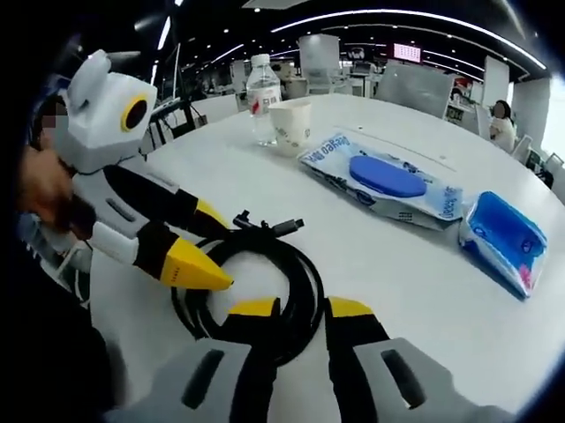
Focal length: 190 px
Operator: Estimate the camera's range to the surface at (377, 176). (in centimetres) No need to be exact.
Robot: 25
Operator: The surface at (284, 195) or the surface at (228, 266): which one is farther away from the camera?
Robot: surface at (284, 195)
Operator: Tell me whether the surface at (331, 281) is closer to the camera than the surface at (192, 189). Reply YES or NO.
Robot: YES
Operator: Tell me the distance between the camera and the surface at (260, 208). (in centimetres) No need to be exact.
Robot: 27
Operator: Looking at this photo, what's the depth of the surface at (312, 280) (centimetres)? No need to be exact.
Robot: 17
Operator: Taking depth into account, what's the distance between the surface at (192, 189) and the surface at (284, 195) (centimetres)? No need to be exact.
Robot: 20
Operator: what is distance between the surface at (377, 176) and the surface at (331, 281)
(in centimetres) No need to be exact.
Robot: 17
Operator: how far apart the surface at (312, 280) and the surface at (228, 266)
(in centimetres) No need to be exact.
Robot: 9
